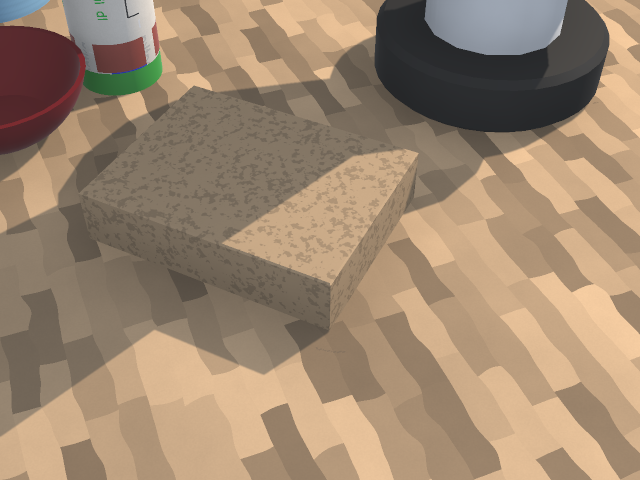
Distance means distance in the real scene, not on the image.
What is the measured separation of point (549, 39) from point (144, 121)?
23.6 cm

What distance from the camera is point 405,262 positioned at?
1.342 feet

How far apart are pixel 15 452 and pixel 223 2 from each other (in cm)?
36.0

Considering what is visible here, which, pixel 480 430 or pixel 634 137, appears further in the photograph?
pixel 634 137

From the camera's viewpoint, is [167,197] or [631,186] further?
[631,186]

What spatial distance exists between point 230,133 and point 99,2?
112 millimetres

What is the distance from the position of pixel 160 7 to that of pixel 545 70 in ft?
0.884

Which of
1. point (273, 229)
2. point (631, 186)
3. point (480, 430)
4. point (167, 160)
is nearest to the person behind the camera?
point (480, 430)

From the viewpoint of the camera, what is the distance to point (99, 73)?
1.634ft

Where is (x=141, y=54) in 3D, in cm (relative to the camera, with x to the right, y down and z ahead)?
(-10.5, -10.9, 49.7)

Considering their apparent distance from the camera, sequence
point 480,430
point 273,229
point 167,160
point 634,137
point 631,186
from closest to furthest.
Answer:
point 480,430 → point 273,229 → point 167,160 → point 631,186 → point 634,137

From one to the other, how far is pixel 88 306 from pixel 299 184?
0.113 metres

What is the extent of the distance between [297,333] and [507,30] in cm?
21.3

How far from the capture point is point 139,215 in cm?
38.8

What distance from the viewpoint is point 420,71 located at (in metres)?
0.472

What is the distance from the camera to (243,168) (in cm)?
41.1

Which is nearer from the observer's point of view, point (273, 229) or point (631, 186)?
point (273, 229)

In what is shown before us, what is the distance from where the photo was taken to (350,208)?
391mm

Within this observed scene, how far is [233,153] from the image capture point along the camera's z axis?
1.376 feet

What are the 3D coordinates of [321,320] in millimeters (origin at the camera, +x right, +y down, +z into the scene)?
(1, 36, 375)

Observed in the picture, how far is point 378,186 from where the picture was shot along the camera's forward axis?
402 mm

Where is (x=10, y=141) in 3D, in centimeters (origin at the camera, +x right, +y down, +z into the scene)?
(-16.0, -5.1, 43.8)

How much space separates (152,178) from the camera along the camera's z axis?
40.5cm
